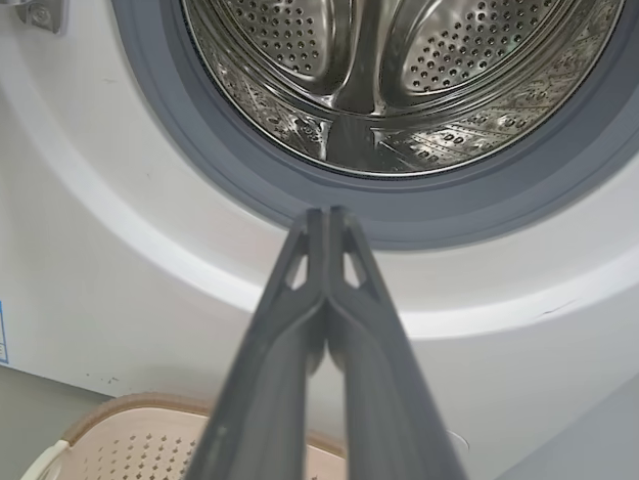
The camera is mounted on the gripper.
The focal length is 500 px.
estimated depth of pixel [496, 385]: 45.9 cm.
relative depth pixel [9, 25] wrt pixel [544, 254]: -8.0 cm.
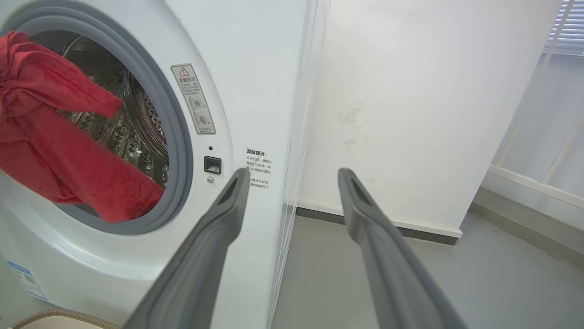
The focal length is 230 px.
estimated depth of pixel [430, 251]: 89.2 cm.
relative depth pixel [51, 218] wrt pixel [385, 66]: -35.4 cm.
